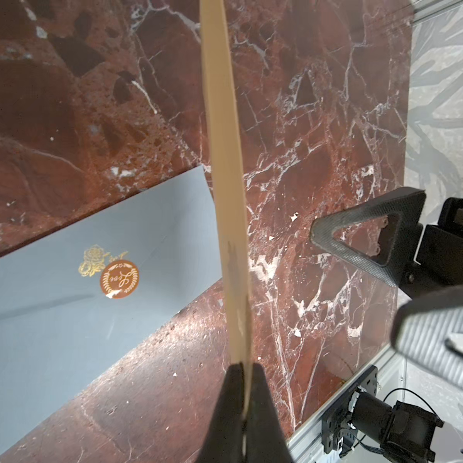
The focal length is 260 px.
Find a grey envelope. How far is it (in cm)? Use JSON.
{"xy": [6, 340], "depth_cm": 16.9}
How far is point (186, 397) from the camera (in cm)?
26.6
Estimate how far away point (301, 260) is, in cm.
37.3
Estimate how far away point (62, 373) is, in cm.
19.1
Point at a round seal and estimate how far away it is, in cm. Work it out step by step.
Location: (120, 275)
Endpoints: (119, 260), (119, 298)
Apparent size = 298 − 260 = 38 px
True size ≈ 2.9 cm
Distance = focal length × true size ÷ apparent size = 260 × 2.9 ÷ 38 = 19.8 cm
